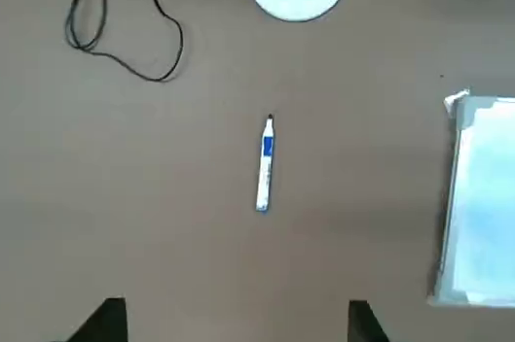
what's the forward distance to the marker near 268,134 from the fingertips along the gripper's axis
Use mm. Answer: 386 mm
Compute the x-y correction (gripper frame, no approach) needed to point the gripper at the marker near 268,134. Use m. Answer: 0.014 m to the right / 0.071 m up
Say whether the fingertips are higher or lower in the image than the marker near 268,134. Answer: lower
